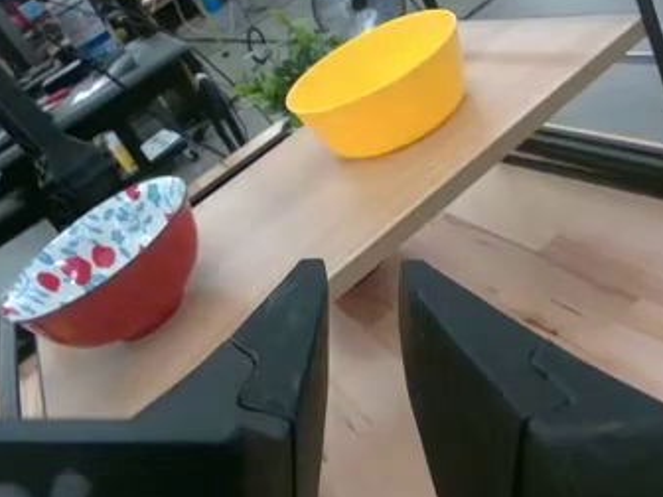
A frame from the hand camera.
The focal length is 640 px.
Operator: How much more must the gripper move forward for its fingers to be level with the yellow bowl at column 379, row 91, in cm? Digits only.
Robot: 26.0
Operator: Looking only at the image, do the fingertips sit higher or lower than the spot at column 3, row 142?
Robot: Lower
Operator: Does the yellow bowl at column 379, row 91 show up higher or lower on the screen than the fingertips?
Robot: Higher
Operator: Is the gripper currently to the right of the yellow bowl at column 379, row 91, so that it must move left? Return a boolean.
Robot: False
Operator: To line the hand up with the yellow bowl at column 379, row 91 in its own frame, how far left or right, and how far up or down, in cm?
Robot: 3.4 to the right, 3.0 down
